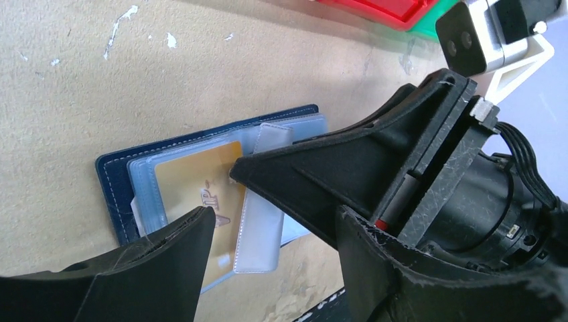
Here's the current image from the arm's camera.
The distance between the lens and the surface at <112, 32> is thirteen centimetres.
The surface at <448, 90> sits thirteen centimetres from the camera.
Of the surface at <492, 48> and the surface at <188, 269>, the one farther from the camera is the surface at <492, 48>.
